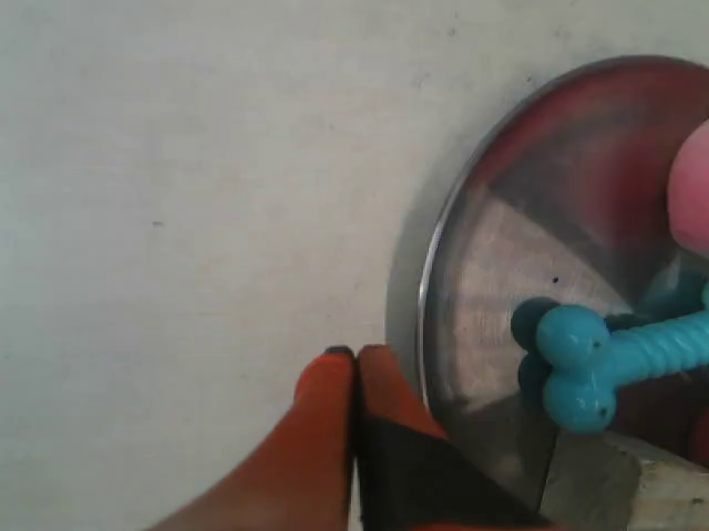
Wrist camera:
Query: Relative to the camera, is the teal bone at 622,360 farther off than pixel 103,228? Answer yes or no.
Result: Yes.
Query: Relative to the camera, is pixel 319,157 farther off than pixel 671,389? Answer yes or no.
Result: No.
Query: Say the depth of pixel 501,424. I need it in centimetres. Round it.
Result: 26
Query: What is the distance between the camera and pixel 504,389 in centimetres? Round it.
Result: 26
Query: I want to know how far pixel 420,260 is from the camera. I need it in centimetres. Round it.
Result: 25
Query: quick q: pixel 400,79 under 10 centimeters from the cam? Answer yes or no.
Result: No.
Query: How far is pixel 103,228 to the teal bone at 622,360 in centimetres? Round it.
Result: 22
